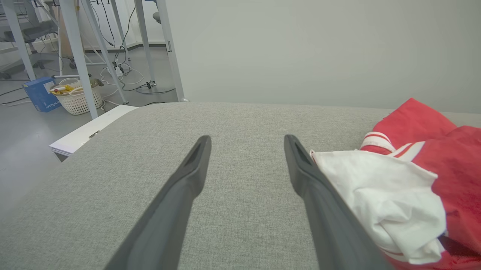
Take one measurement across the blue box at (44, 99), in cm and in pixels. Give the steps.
Physical span ≈ 21.8 cm
Edges: (37, 78), (48, 111)
Apparent span = √((48 − 37)² + (111 − 78)²) = 35 px
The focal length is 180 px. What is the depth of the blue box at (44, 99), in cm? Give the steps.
Distance from the camera = focal length × physical span ÷ apparent span = 180 × 21.8 ÷ 35 = 112.1 cm
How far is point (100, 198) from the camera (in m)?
0.22
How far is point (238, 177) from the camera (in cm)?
23.5
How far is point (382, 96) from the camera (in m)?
0.59
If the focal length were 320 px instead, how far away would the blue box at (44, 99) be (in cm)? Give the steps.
Distance from the camera = focal length × physical span ÷ apparent span = 320 × 21.8 ÷ 35 = 199.3 cm
